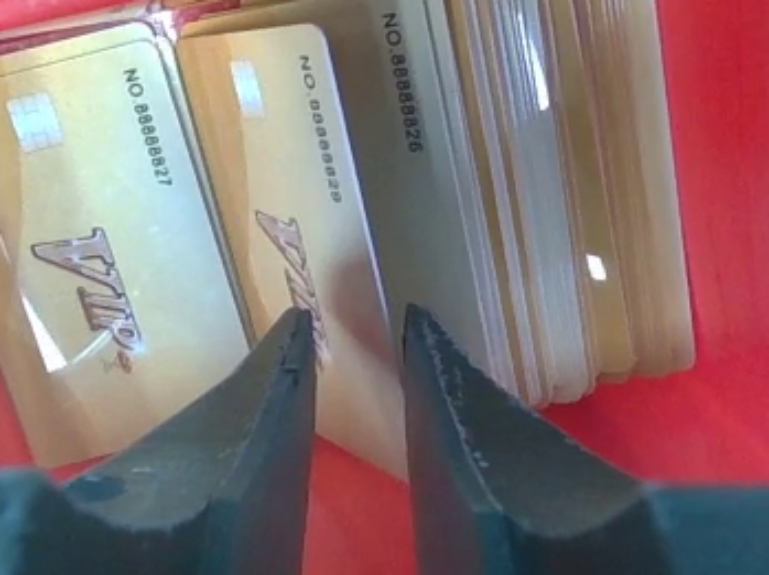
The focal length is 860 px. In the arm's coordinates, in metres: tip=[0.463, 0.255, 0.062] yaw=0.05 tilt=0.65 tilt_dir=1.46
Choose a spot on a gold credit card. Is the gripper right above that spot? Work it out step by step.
Gold credit card: pixel (51, 150)
Where the gripper would land: (358, 328)
Gap right in the picture ≈ -0.058 m
Gap up in the picture ≈ 0.027 m
Picture right, in the arm's axes = (cos(yaw), sin(yaw)) = (cos(0.05), sin(0.05)) = (0.999, 0.050)
Picture up, in the arm's axes = (-sin(yaw), cos(yaw)) = (-0.050, 0.999)
Move = gap right × picture right + gap up × picture up = -0.058 × (0.999, 0.050) + 0.027 × (-0.050, 0.999) = (-0.059, 0.024) m
Goal = tip + move = (0.463, 0.255) + (-0.059, 0.024) = (0.404, 0.279) m
Distance to move = √((-0.059)² + 0.024²) = 0.064 m
Lined up (within 0.02 m)? 0.064 ≥ 0.02, so no
